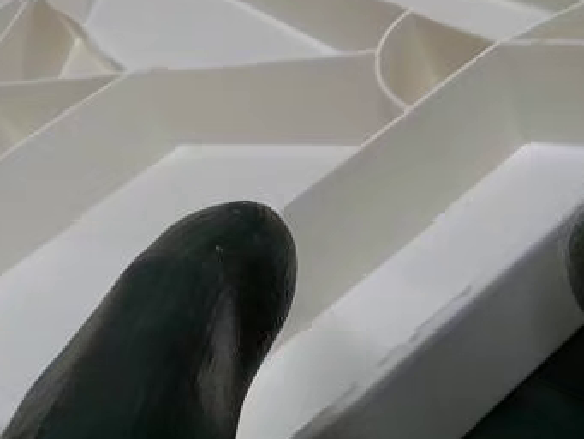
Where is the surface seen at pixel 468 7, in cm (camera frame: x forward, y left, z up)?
(21.8, -5.7, 6.8)

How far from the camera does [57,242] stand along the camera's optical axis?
0.221m

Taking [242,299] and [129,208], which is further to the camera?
[129,208]

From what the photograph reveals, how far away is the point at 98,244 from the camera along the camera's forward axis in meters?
0.212

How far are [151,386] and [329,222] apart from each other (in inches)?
3.87

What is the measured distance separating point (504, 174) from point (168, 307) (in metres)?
0.114

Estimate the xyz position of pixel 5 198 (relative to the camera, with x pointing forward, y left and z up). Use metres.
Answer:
(0.222, 0.086, 0.007)

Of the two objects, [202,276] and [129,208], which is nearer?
[202,276]

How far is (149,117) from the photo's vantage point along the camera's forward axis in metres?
0.229

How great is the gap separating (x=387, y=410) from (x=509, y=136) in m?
0.084

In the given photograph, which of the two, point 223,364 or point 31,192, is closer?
point 223,364

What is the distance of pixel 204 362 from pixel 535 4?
0.176 m

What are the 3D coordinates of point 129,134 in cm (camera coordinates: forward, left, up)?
(22.9, 5.1, 2.7)

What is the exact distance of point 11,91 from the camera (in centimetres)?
26.6

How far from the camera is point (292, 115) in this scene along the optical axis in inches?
8.17

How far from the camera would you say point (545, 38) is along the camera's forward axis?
0.554ft

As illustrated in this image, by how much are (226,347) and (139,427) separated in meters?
0.017

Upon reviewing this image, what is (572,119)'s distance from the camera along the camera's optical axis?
0.155 meters

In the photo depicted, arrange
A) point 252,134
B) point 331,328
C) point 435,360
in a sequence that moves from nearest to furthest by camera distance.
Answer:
point 435,360 → point 331,328 → point 252,134

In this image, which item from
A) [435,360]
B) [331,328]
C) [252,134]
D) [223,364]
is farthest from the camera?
[252,134]

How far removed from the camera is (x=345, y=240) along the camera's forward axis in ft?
0.522

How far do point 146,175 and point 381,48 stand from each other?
8.6 cm

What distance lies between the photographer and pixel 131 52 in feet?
1.000
